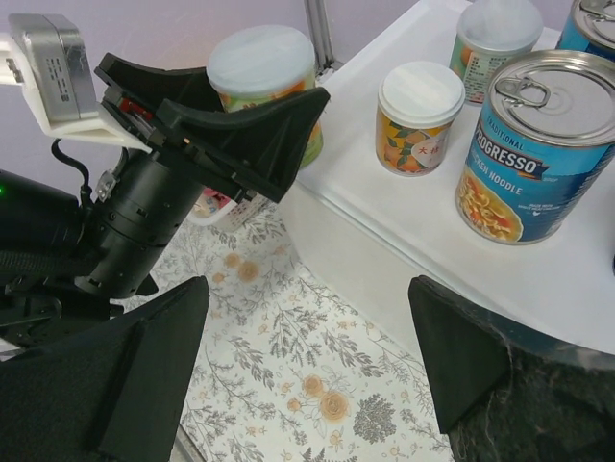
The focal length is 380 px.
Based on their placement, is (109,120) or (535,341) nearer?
(535,341)

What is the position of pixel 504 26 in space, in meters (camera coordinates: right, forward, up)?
(0.164, 0.316, 0.177)

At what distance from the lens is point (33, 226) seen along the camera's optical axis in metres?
0.209

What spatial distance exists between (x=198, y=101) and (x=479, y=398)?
11.00 inches

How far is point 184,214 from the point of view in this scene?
26.3 centimetres

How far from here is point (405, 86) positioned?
0.296m

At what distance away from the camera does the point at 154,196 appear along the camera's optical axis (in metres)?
0.241

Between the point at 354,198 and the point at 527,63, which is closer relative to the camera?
the point at 527,63

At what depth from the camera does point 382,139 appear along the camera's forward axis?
0.320m

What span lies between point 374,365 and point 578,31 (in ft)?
1.490

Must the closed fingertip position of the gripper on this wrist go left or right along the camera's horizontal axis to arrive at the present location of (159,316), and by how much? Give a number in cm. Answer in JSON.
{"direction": "left", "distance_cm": 4.0}

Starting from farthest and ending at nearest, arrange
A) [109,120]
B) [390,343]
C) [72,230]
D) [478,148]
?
[390,343]
[478,148]
[72,230]
[109,120]

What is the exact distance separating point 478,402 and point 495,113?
0.191 m

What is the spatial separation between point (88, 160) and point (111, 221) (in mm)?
518

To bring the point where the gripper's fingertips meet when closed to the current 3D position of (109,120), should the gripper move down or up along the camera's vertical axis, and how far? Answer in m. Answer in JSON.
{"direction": "up", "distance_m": 0.079}

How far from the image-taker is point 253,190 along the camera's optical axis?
0.244 metres

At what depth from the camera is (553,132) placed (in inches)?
8.21

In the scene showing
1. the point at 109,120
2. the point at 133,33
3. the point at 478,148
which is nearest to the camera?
the point at 109,120

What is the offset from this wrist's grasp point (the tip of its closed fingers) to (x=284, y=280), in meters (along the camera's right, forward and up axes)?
(-0.044, 0.493, -0.058)

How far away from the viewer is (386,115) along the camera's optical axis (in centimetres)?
29.5

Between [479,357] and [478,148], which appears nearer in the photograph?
[479,357]

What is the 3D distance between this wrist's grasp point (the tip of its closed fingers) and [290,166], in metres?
0.134

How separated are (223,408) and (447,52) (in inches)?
21.97

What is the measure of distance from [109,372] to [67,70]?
15.9 centimetres

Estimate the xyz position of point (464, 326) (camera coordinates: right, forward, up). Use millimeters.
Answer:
(40, 97, -24)

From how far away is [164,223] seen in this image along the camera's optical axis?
0.254m

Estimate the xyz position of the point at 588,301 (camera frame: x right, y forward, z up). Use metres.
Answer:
(0.196, 0.262, -0.047)
